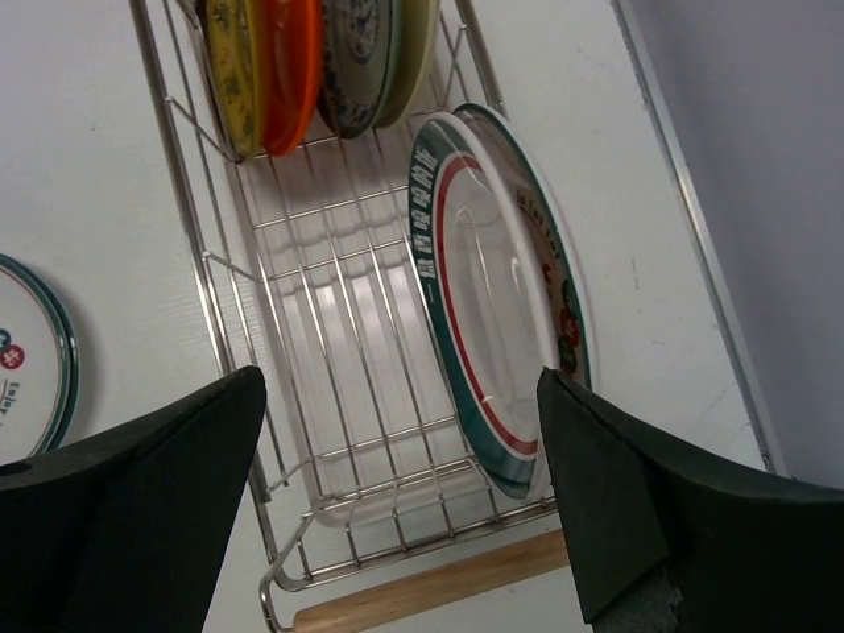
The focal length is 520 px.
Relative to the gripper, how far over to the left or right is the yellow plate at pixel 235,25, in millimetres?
116mm to the left
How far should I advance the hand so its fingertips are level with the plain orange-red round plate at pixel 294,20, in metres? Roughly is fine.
around 0.22m
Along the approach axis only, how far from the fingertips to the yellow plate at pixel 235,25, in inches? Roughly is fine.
around 11in
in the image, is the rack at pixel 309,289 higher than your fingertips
yes
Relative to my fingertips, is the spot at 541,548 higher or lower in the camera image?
lower
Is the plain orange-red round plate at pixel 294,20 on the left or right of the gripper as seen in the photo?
left
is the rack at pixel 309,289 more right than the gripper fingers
no
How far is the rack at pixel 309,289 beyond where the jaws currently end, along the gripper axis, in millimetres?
around 187mm
